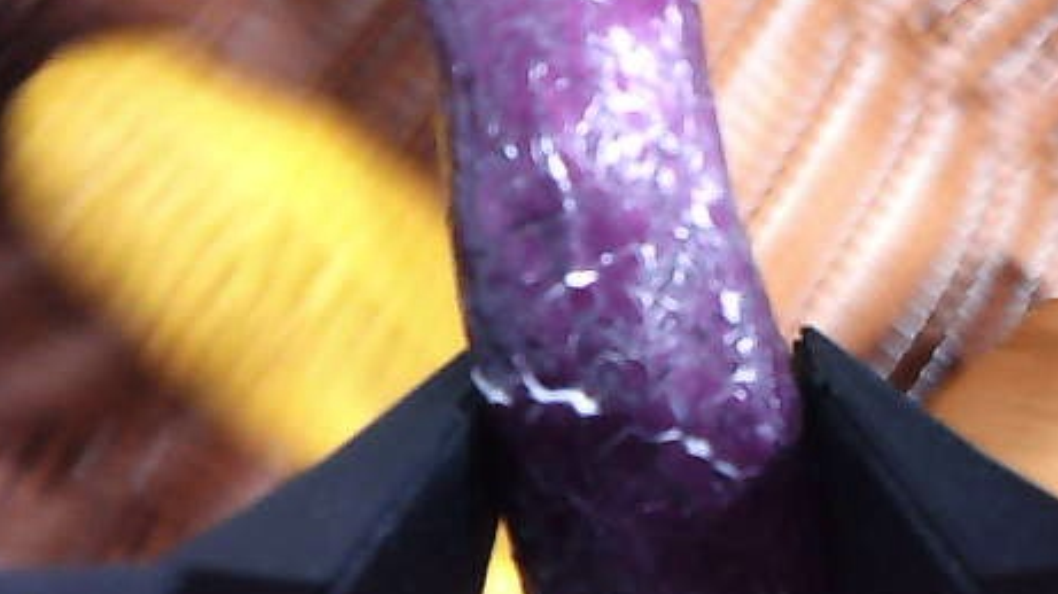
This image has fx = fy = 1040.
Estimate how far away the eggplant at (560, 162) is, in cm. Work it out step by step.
True span ~ 2.8 cm
Edges: (452, 188), (716, 126)
Apparent span = sqrt((716 - 452)**2 + (188 - 126)**2) = 271 px
Distance from the camera = focal length * true span / apparent span = 1040 * 2.8 / 271 = 10.7 cm
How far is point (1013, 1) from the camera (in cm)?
25.3
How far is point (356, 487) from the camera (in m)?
0.09
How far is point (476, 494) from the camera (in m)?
0.11
